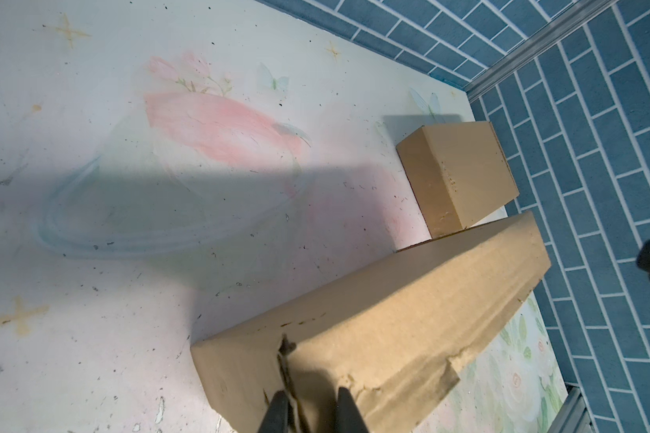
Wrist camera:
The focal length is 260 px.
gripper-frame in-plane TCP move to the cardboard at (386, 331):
Right: 3.4 cm; up: 0.7 cm.
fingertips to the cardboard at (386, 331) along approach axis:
2.4 cm.
